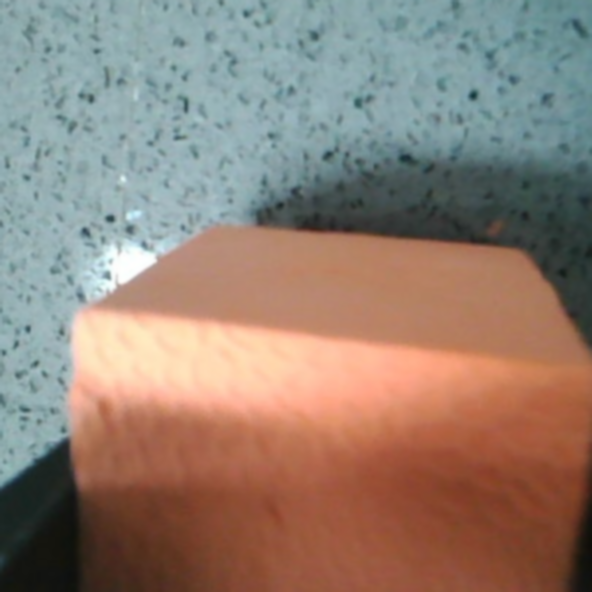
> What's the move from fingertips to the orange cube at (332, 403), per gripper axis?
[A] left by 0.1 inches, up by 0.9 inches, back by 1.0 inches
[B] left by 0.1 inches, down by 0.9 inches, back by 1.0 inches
[A]
